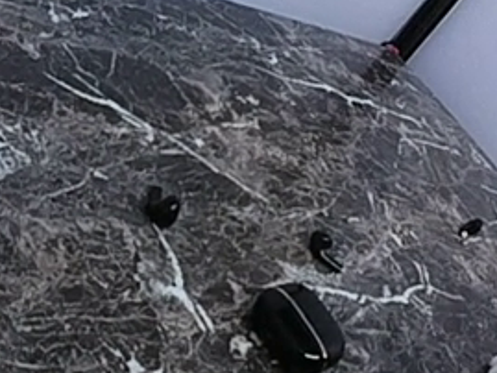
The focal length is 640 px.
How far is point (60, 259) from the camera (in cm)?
29.2
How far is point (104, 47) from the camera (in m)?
0.457
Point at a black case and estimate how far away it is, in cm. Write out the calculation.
Position in the image: (290, 320)
Edges: (267, 290), (328, 369)
Span in the image = sqrt((328 - 267)^2 + (369 - 290)^2) = 100 px
Physical span: about 5.3 cm
Depth = focal length * physical span / span in the image = 640 * 5.3 / 100 = 33.9 cm
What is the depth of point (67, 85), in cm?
39.6
